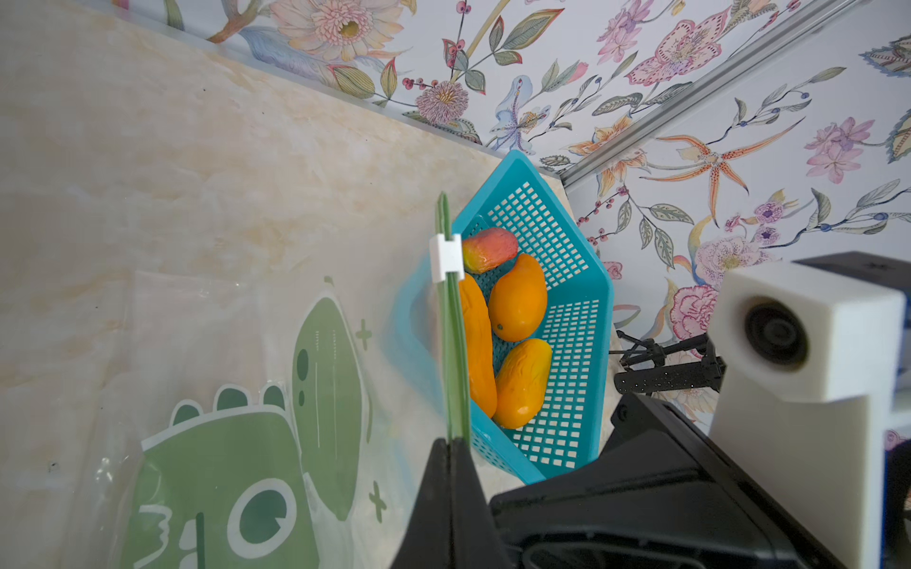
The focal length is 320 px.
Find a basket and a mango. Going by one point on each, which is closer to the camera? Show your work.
Basket: pixel (539, 451), depth ~ 35.7 cm
Mango: pixel (491, 247), depth ~ 43.3 cm
Compare the depths: 35.7 < 43.3
Answer: basket
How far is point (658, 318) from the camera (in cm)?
72.6
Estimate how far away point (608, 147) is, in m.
0.775
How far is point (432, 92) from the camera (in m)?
0.491
